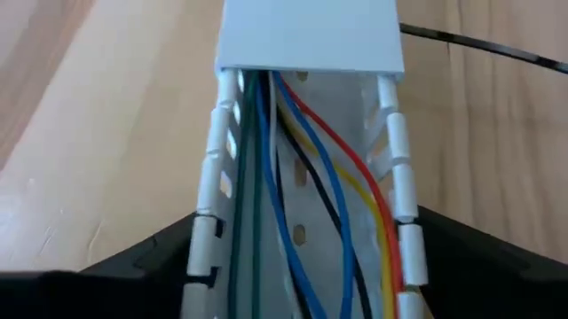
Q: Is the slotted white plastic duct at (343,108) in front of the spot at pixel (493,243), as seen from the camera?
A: No.
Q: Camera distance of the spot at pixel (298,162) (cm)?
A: 12.3 cm.
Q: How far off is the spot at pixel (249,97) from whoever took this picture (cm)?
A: 11.1 cm.
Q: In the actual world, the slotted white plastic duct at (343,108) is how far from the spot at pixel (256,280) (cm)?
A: 8.2 cm.
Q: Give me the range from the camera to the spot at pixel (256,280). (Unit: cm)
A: 10.5 cm.
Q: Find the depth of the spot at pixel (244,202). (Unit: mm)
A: 109 mm.
